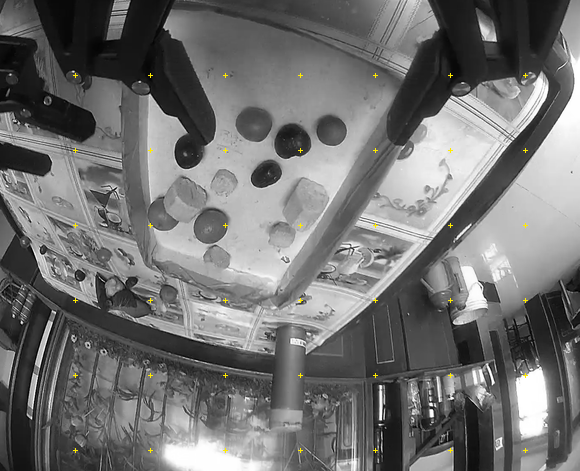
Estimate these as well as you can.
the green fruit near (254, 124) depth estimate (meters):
0.164
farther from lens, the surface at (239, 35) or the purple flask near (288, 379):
purple flask near (288, 379)
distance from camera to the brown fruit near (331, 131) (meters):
0.166
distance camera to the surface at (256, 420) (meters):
1.060
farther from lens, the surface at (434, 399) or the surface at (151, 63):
surface at (434, 399)
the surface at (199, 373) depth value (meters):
1.154
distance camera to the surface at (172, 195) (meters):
0.210
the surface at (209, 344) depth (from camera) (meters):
1.206
